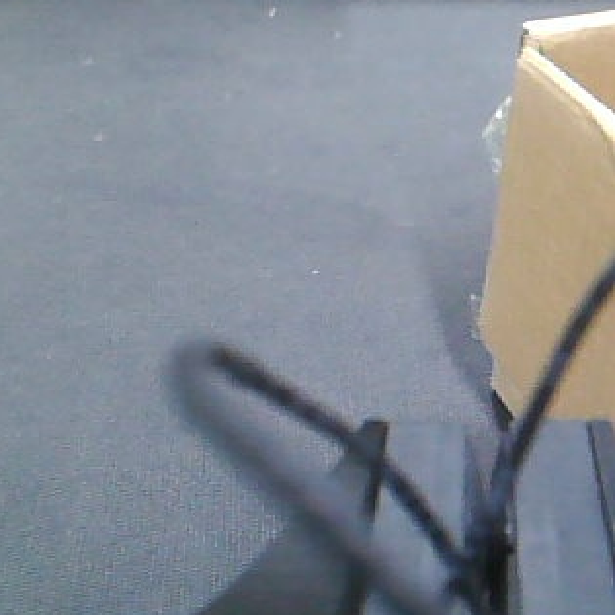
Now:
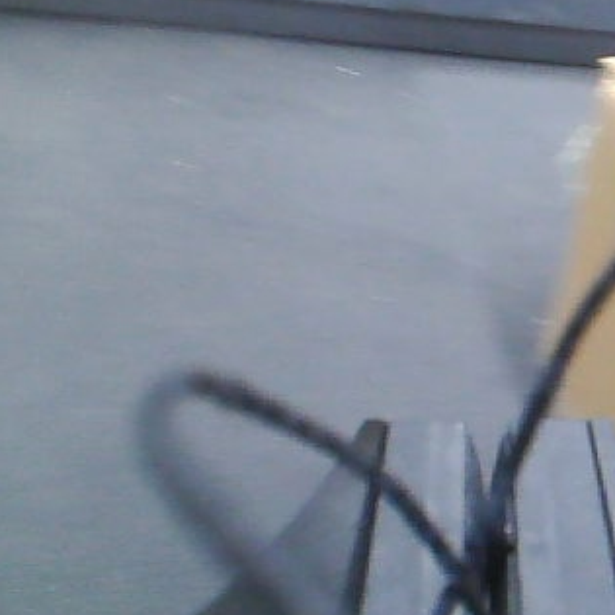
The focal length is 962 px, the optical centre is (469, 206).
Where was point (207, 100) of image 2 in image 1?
[123, 59]
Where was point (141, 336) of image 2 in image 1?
[57, 339]
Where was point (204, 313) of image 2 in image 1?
[124, 306]
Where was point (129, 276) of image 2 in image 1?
[43, 270]
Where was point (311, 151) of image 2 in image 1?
[236, 109]
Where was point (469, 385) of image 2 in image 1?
[408, 362]
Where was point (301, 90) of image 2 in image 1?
[223, 40]
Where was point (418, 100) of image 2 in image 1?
[349, 41]
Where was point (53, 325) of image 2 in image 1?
out of view
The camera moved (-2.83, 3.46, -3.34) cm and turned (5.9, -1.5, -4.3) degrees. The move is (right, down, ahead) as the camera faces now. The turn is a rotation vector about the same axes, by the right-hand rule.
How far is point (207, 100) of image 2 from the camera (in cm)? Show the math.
Match in image 1: (123, 59)
Lens distortion: small
With the camera's turn undone = (123, 59) rotated by (-5.9, 1.5, 4.3) degrees = (163, 136)
Disparity in x = 163 - 207 = -44 px
Pixels from centre = 163 - 469 = -306 px
Depth = (focal length * move right - pixels from centre * move ahead) / disparity = (962 * (-2.83) - (-306) * (-3.34)) / (-44) = (-2722.46 - 1022.04) / (-44) = -3744.5 / (-44) = 85.1 cm
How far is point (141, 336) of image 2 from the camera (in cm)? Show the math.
Match in image 1: (57, 339)
Lens distortion: small
With the camera's turn undone = (57, 339) rotated by (-5.9, 1.5, 4.3) degrees = (67, 409)
Disparity in x = 67 - 141 = -74 px
Pixels from centre = 67 - 469 = -402 px
Depth = (focal length * move right - pixels from centre * move ahead) / disparity = (962 * (-2.83) - (-402) * (-3.34)) / (-74) = (-2722.46 - 1342.68) / (-74) = -4065.14 / (-74) = 54.9 cm
